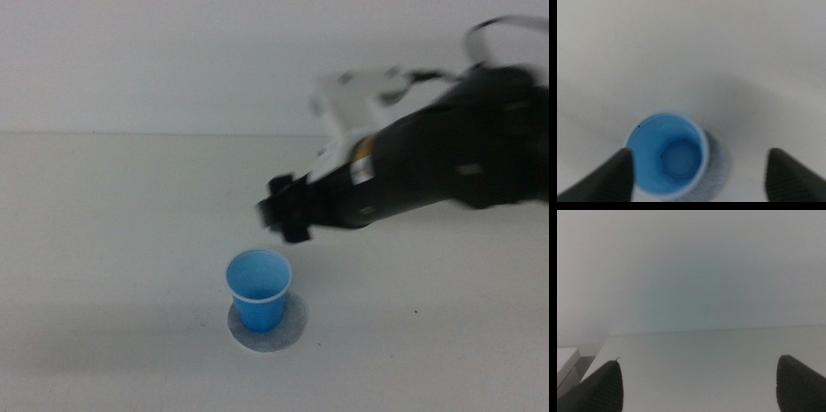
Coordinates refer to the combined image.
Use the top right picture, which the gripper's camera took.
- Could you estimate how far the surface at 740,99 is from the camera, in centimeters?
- 28.0 centimeters.
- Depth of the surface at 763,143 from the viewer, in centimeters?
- 26.4 centimeters.
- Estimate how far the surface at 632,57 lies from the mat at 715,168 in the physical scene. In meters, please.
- 0.164 meters.
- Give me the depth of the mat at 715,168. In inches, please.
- 10.3 inches.
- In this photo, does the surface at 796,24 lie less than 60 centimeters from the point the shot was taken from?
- Yes.
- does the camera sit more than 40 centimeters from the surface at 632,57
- No.
